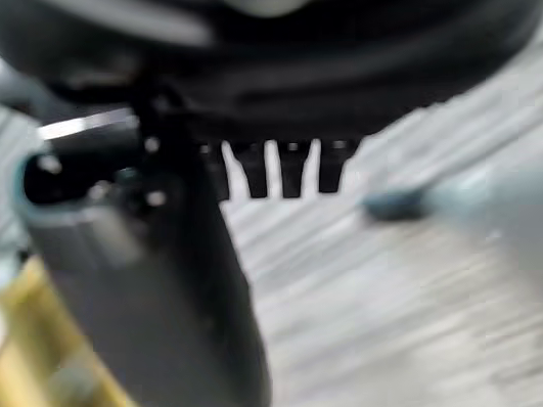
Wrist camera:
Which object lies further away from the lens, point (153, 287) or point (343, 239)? point (343, 239)
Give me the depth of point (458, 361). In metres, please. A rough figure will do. 0.52 metres
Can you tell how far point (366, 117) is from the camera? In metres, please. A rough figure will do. 0.06 metres
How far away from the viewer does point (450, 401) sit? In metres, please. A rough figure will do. 0.53 metres
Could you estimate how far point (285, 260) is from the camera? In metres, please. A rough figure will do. 0.66 metres
